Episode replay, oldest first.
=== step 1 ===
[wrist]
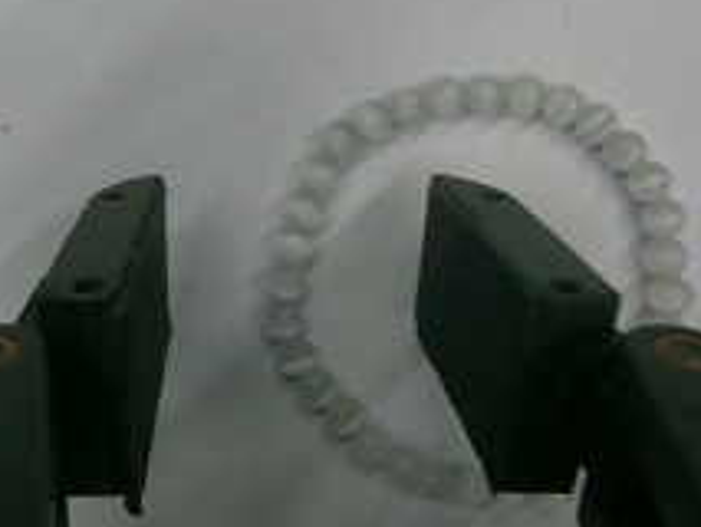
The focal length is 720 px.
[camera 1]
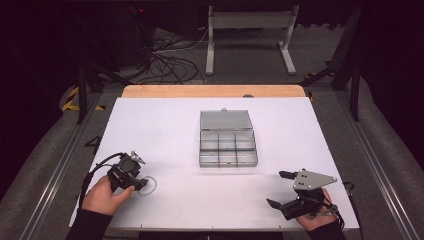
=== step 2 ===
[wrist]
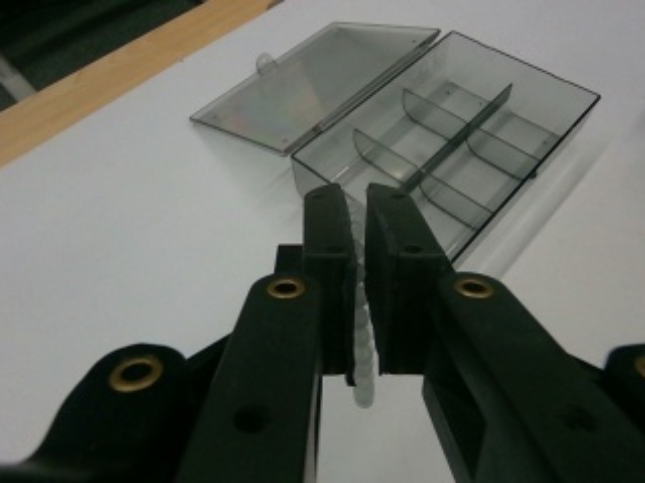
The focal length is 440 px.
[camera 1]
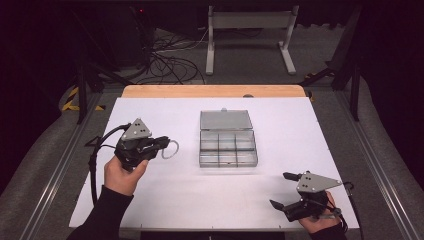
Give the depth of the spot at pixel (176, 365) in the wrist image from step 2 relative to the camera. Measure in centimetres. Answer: Roughly 6.4 cm.
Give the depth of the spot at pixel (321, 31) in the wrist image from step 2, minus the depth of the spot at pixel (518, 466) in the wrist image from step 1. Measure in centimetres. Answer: 35.1 cm.
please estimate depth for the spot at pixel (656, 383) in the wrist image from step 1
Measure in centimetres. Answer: Roughly 7.1 cm.
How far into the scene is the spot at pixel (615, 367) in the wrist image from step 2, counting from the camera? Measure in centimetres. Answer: Roughly 6.2 cm.
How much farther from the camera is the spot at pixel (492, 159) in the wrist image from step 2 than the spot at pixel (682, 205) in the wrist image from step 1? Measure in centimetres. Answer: 20.5 cm.
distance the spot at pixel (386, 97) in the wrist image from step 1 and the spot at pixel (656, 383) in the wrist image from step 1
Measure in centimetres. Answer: Roughly 6.0 cm.
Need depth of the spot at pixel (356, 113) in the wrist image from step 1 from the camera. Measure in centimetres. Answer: Roughly 11.2 cm.
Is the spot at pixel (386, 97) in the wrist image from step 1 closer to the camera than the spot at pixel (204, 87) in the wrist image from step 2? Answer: Yes.
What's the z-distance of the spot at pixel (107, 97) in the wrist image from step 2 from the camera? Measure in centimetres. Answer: Roughly 42.0 cm.
